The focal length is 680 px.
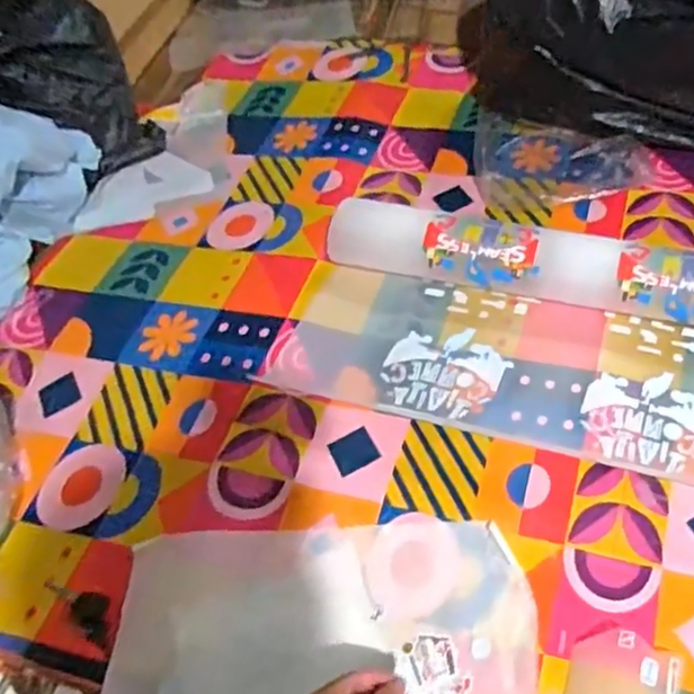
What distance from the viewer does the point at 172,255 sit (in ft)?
3.63

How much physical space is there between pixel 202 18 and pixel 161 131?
0.44m

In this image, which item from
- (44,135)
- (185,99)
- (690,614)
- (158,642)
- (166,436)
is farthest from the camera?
(185,99)

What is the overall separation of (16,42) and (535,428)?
1.00 meters

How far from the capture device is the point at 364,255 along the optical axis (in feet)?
3.20

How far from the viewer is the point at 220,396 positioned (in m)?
0.90

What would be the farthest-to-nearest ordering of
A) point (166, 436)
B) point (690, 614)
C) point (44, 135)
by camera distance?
point (44, 135)
point (166, 436)
point (690, 614)

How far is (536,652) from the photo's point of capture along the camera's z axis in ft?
2.10

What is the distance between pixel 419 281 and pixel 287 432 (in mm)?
282

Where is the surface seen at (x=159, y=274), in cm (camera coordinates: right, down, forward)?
(-26.2, -10.3, 107.8)

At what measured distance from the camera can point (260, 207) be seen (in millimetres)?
1139

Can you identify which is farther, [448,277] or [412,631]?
[448,277]

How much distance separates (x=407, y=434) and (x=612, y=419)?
0.798ft

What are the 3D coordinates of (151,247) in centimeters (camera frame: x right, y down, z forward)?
(-28.4, -14.8, 112.3)

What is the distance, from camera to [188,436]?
34.81 inches

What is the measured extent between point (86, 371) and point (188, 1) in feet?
3.18

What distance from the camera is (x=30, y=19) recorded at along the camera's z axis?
1201mm

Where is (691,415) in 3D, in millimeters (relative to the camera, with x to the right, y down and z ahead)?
(410, 81, 749)

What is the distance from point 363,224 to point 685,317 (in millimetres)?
450

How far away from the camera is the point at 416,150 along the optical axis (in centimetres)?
117.3

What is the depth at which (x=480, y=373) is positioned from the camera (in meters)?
0.84

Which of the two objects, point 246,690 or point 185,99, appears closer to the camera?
point 246,690

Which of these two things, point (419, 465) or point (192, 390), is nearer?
point (419, 465)
